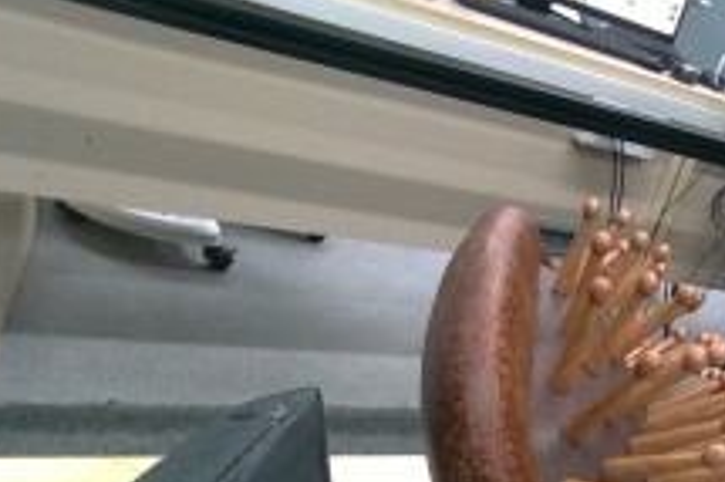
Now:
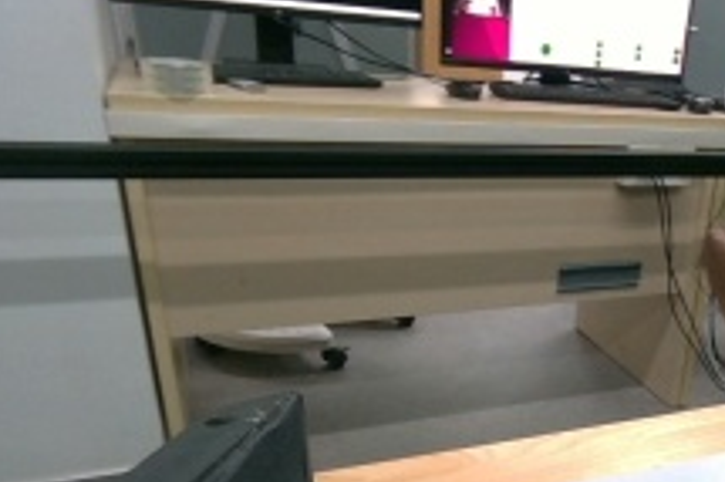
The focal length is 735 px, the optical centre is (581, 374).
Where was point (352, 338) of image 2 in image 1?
[245, 241]
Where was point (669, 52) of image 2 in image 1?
[666, 6]
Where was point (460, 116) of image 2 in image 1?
[407, 11]
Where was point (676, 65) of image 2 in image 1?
[670, 24]
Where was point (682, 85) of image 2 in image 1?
[673, 48]
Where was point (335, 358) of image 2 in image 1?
[218, 259]
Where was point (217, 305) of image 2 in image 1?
[52, 162]
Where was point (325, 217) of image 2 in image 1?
[210, 88]
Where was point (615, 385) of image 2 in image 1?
hidden
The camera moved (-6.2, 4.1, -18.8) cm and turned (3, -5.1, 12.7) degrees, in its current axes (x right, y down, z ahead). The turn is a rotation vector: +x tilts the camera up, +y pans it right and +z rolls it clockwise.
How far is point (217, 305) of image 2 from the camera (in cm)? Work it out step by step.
Same point in image 1: (52, 162)
Lens distortion: too large to triangulate
Depth ≈ 134.8 cm
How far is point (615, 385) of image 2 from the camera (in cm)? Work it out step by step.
Same point in image 1: hidden, so can't triangulate
Depth ≈ 200.6 cm
